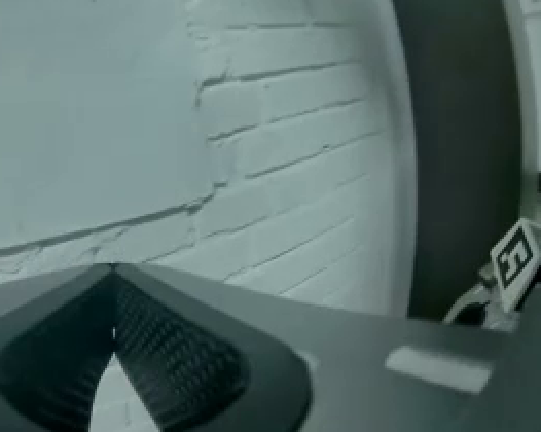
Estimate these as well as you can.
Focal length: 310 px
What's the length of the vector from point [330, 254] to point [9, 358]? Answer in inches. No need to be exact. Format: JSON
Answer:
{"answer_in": 20}
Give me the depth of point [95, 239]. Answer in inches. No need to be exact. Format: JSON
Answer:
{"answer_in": 11}
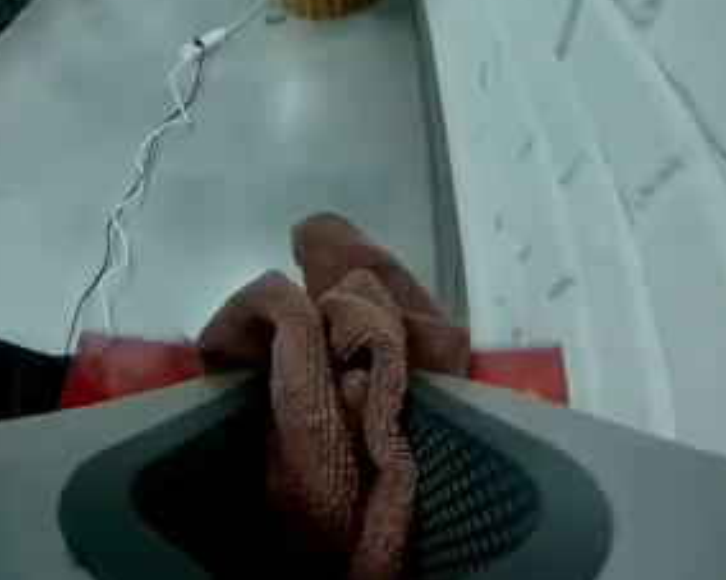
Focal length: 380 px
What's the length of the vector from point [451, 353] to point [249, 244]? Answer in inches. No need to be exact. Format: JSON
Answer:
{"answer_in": 29}
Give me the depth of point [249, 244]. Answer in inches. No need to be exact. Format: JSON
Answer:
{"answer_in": 31}
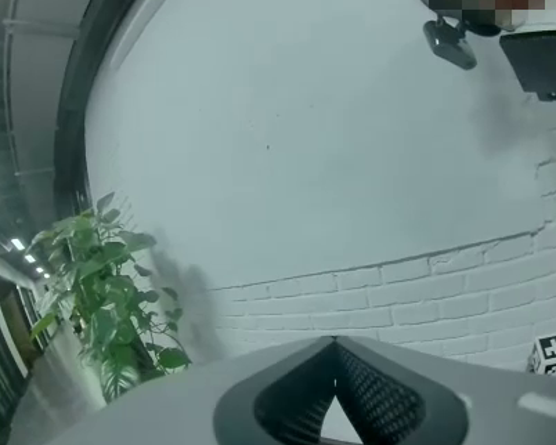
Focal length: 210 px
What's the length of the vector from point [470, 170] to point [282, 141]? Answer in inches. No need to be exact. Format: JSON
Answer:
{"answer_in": 17}
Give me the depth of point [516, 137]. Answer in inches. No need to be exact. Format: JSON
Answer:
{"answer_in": 9}
